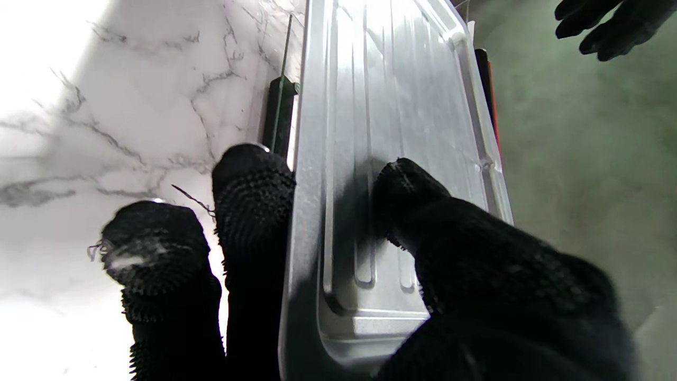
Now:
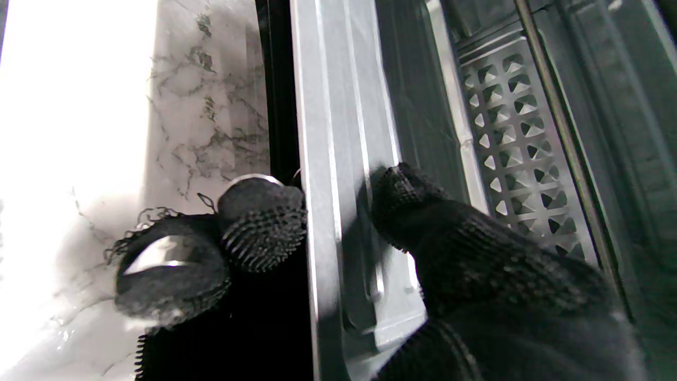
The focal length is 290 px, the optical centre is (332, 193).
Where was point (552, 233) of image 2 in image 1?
hidden
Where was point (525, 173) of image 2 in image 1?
hidden
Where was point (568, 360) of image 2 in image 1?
on the gripper
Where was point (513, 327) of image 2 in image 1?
on the gripper
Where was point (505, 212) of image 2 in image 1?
hidden
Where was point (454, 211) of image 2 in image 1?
on the gripper
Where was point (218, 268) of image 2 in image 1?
on the gripper
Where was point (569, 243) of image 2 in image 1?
hidden
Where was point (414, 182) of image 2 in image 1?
on the gripper
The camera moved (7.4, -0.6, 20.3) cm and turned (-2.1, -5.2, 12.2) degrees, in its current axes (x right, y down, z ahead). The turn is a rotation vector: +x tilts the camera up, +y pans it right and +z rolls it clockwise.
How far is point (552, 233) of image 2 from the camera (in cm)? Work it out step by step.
In image 1: hidden, so can't triangulate
Depth ≈ 22.9 cm
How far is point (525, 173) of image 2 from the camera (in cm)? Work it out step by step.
In image 1: hidden, so can't triangulate
Depth ≈ 24.3 cm
